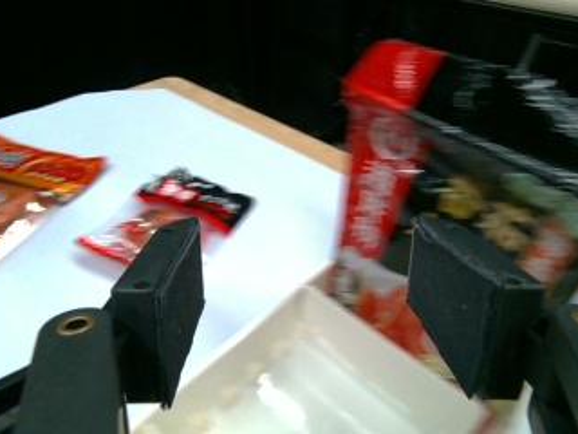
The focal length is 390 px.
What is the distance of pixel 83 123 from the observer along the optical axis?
548 millimetres

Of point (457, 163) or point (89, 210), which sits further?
point (89, 210)

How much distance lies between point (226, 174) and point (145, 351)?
0.41m

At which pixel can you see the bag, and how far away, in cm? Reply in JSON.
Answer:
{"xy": [394, 154], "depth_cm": 21.4}

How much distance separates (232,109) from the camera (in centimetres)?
63.3

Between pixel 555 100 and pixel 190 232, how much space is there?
5.98 inches

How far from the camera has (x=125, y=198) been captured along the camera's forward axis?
42.7 cm

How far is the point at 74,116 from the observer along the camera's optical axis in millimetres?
565

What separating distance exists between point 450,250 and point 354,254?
18.0cm

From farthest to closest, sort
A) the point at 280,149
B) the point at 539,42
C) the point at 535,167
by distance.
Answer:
the point at 539,42 > the point at 280,149 > the point at 535,167

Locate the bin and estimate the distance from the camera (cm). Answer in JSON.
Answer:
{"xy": [315, 380], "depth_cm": 27.8}

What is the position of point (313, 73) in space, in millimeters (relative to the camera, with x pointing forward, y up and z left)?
(1699, 620, -103)

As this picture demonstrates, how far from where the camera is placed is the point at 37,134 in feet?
1.70

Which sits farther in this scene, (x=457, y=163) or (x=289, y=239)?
(x=289, y=239)

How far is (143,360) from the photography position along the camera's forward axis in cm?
7.0

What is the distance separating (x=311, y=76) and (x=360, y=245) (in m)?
1.58

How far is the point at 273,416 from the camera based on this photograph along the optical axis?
25.8 cm

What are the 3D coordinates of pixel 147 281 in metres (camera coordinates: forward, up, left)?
(0.070, -0.012, 0.026)

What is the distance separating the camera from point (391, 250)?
0.23 meters
